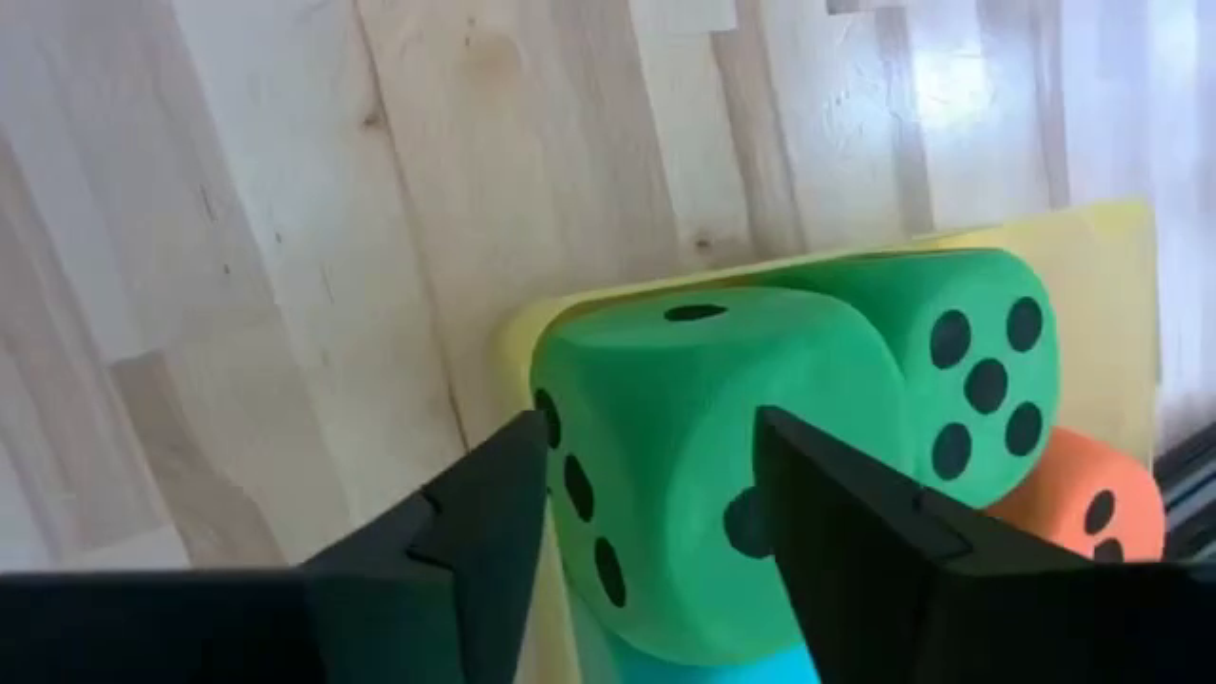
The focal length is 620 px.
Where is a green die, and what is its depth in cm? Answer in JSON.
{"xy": [956, 304], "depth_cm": 17.3}
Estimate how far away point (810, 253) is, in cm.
25.4
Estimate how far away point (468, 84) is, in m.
0.193
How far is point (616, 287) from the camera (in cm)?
22.0
